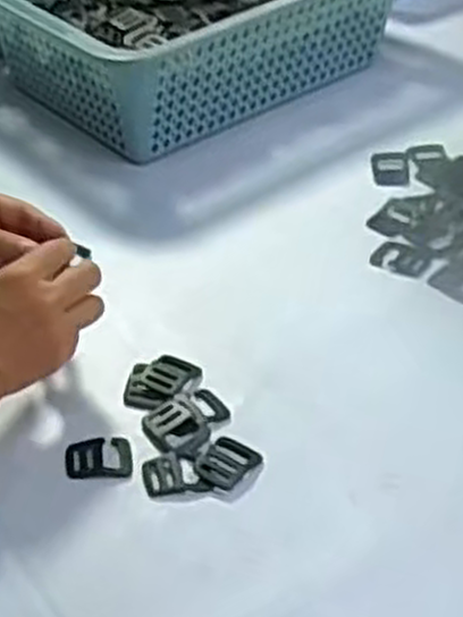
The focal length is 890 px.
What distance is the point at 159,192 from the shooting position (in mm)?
847

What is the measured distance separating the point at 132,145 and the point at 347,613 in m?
0.510

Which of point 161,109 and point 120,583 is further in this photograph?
point 161,109

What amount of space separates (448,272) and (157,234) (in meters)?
0.240

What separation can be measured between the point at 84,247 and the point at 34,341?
21.0 centimetres

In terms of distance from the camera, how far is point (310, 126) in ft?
3.048

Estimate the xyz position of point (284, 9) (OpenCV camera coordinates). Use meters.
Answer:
(0.044, -0.268, 0.887)

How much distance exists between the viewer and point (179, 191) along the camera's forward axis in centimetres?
84.7

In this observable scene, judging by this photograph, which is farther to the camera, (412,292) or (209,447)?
(412,292)

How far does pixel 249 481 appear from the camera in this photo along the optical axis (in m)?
0.572

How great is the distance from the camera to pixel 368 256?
76.3 centimetres

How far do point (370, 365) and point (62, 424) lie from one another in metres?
0.227

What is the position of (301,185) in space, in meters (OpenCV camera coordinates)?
(0.061, -0.108, 0.857)

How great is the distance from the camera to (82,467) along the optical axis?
566 mm

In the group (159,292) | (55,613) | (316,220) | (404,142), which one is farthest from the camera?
(404,142)

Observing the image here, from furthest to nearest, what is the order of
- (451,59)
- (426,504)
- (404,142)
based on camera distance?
(451,59) > (404,142) > (426,504)

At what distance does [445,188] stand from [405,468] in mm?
327

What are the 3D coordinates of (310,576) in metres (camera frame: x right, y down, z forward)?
(0.048, 0.159, 0.522)

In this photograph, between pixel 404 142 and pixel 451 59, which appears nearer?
pixel 404 142

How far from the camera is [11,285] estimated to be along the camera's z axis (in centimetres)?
54.5

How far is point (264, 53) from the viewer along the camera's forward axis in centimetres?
89.3

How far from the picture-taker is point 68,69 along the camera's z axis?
86.5cm

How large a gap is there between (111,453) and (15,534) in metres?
0.090
